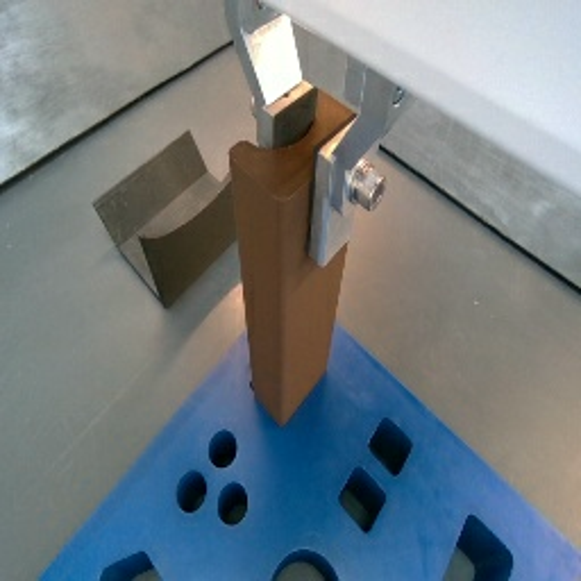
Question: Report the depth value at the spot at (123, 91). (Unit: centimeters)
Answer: 46.3 cm.

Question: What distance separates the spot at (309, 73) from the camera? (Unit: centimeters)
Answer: 49.9 cm.

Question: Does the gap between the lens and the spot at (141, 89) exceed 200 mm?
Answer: Yep.

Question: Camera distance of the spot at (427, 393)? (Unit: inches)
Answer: 11.9 in.

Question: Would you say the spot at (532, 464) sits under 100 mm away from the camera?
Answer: Nope.

